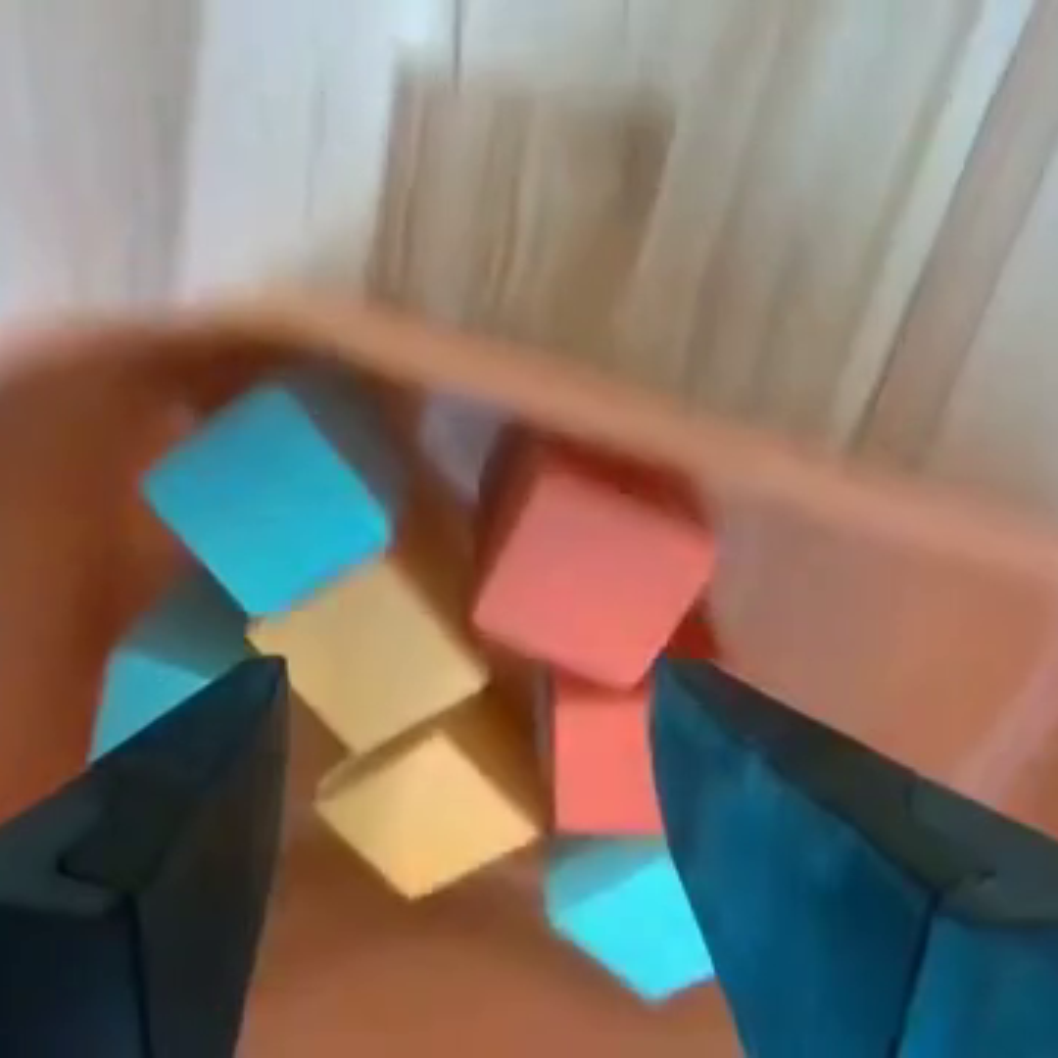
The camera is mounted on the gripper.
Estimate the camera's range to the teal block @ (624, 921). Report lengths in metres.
Looking through the camera, the teal block @ (624, 921) is about 0.180 m away.
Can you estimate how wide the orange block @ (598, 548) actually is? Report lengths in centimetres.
The width across the orange block @ (598, 548) works out to 3.3 cm.
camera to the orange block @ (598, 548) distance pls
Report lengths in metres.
The orange block @ (598, 548) has a depth from the camera of 0.147 m.
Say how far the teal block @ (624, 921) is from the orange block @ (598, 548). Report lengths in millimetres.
The straight-line distance between the teal block @ (624, 921) and the orange block @ (598, 548) is 80 mm.
